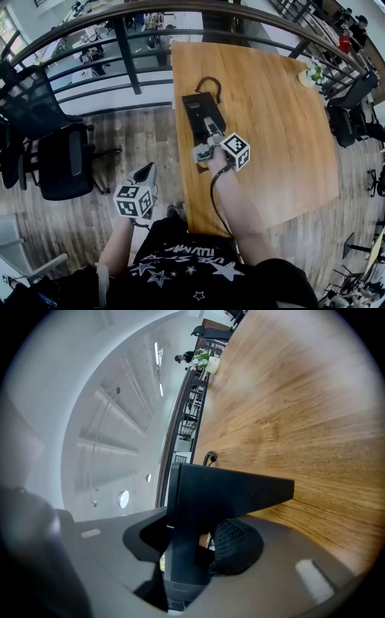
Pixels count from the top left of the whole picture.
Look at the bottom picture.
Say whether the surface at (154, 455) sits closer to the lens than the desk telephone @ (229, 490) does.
no
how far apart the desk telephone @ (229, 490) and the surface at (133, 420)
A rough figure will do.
approx. 5.1 m
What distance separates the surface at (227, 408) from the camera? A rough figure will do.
approx. 0.3 m
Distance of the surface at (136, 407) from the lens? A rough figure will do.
approx. 3.5 m
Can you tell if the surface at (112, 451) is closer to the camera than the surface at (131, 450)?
yes
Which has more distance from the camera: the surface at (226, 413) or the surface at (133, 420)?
the surface at (133, 420)
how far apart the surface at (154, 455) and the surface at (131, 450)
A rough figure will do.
approx. 1.3 m
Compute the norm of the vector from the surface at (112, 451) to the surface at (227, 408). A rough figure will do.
approx. 4.2 m
